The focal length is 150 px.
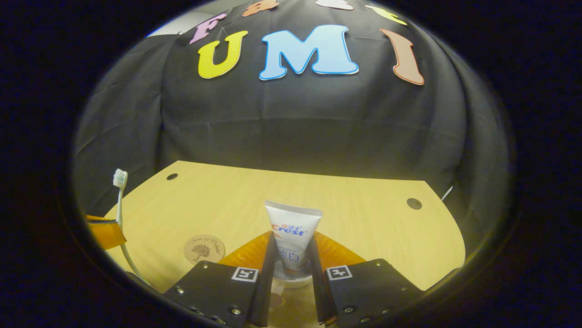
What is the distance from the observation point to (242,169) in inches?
19.68

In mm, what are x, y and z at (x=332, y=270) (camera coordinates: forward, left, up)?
(68, -26, -73)

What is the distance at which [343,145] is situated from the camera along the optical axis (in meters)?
0.46

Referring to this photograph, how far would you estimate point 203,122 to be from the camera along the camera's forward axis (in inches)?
22.51

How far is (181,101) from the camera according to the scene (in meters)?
0.51

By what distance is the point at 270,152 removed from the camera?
0.54 meters

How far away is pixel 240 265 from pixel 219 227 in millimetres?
213

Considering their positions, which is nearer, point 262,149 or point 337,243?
point 337,243

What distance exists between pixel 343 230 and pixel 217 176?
41.2 centimetres

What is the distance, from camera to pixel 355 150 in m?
0.45

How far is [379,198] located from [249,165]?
0.49 metres

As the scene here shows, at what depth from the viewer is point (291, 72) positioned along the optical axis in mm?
403

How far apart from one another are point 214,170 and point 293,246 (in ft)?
1.56

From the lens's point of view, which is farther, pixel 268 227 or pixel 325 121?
pixel 325 121

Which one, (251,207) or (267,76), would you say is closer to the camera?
(251,207)

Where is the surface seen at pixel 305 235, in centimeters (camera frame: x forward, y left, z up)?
(10.9, -1.2, -6.4)

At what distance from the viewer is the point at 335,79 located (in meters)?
0.38
